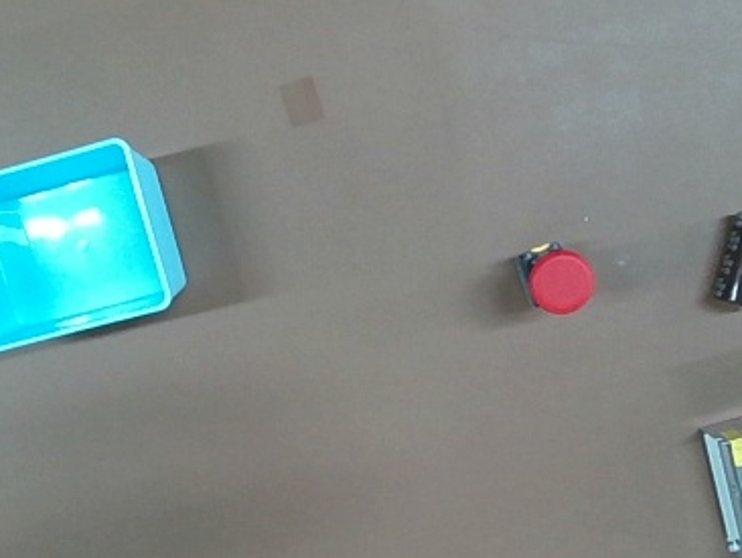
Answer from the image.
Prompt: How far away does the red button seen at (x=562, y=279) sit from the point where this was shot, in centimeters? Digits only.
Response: 47

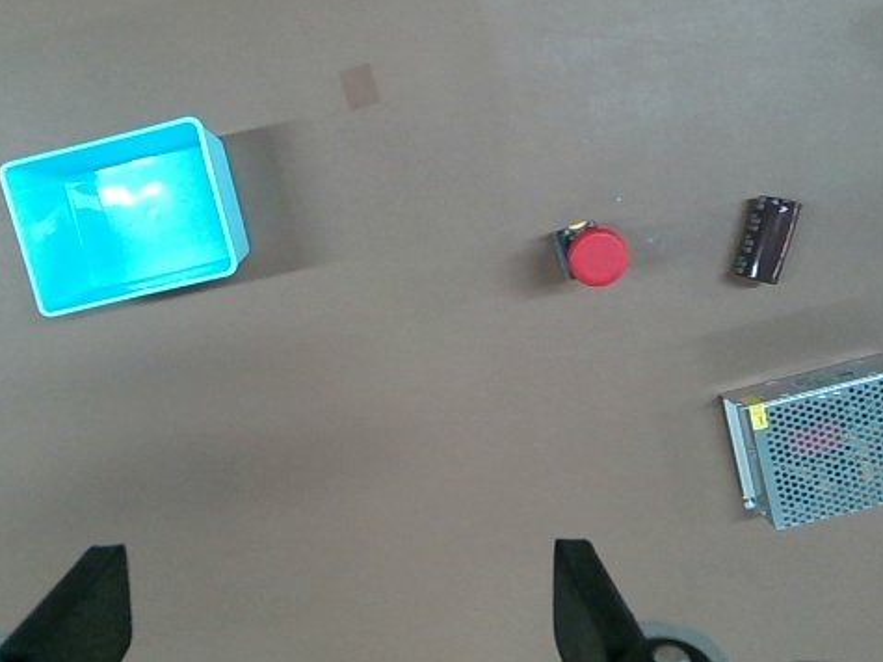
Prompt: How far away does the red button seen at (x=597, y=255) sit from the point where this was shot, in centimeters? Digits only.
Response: 47

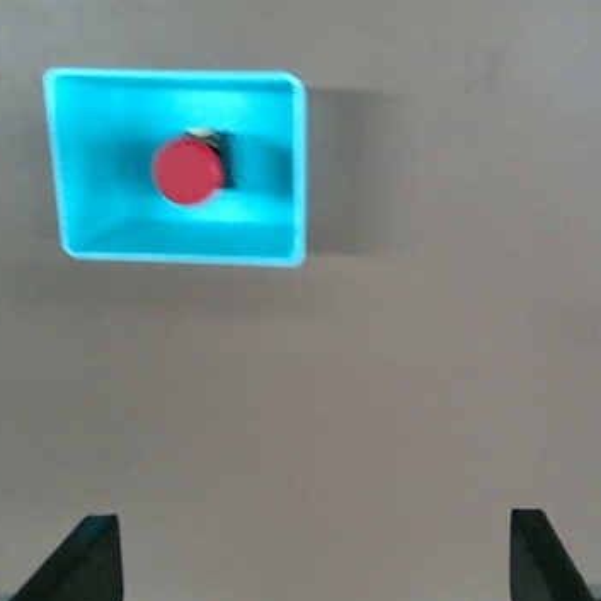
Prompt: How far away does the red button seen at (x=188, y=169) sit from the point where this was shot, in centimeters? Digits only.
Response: 37

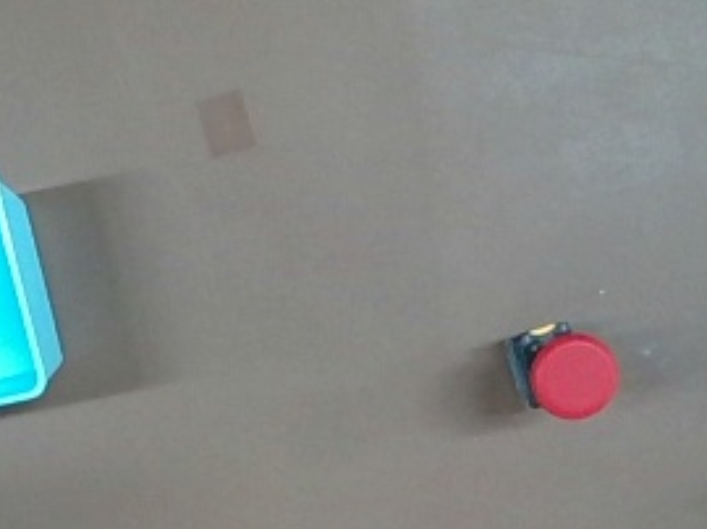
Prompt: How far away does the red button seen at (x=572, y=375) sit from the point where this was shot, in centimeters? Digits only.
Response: 45

